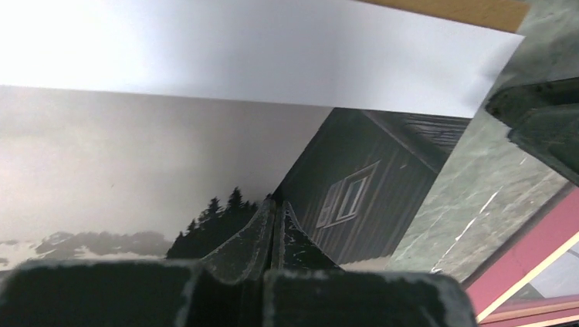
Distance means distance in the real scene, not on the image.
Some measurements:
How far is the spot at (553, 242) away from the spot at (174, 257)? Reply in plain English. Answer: It's about 0.245 m.
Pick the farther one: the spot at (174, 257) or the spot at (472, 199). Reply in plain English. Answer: The spot at (472, 199) is deeper.
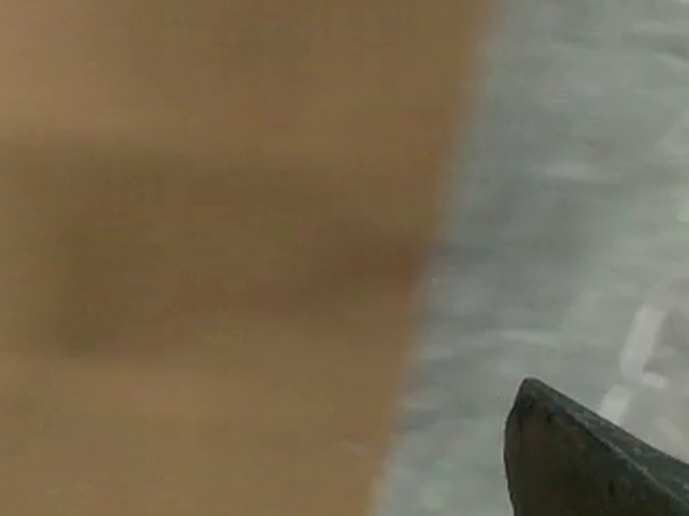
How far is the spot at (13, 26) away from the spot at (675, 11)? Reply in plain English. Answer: It's about 0.138 m.
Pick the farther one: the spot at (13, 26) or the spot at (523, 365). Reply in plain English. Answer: The spot at (523, 365) is deeper.
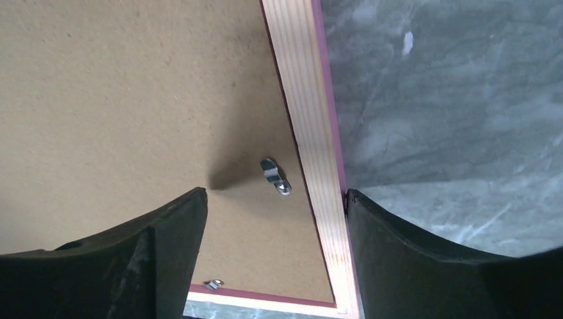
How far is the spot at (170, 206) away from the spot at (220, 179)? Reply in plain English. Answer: It's about 0.057 m.
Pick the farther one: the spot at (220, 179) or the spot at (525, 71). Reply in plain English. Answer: The spot at (220, 179) is deeper.
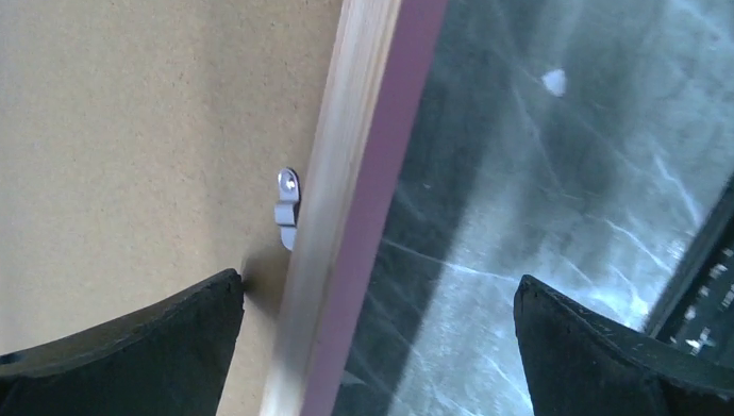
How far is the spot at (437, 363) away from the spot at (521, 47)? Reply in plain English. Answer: It's about 0.149 m.
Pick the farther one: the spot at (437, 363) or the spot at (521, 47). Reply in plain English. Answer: The spot at (437, 363) is deeper.
